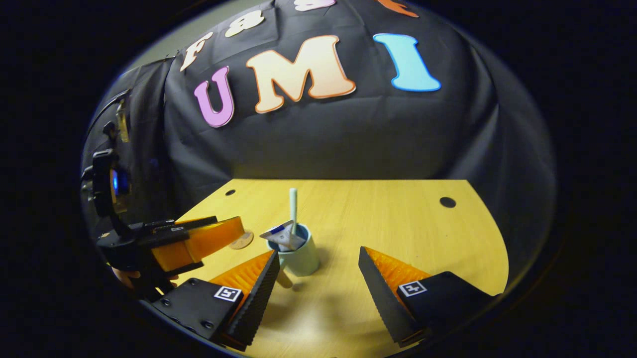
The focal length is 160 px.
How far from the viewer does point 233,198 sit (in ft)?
2.153

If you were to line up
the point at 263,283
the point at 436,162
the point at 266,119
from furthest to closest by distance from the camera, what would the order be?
the point at 266,119, the point at 436,162, the point at 263,283

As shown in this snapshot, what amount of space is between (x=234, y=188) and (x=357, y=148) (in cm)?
64.1

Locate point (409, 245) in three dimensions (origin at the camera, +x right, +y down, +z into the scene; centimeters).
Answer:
(20.6, 16.2, 29.7)

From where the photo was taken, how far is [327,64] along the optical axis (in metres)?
0.391

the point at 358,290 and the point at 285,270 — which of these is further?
the point at 285,270

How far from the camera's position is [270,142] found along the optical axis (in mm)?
618

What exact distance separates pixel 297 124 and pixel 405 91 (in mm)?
406

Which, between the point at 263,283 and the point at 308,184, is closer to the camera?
the point at 263,283

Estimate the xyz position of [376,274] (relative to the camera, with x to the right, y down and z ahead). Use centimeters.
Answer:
(4.2, 7.6, 9.3)

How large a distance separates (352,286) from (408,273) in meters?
0.215

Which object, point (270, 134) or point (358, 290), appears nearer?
point (358, 290)

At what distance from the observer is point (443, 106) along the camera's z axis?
0.352 metres

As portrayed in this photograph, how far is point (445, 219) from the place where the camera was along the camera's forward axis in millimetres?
328

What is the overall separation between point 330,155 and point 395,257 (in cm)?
44.8

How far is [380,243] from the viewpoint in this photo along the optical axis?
32.5 cm

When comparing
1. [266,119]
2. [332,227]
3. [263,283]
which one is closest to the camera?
[263,283]

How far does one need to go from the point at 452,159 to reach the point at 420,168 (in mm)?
148

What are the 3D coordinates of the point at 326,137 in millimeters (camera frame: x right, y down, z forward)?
(25, -186, 552)

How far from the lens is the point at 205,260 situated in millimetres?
320

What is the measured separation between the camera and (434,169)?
493 millimetres

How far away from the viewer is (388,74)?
0.360 metres

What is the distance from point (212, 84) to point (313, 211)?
0.769 m
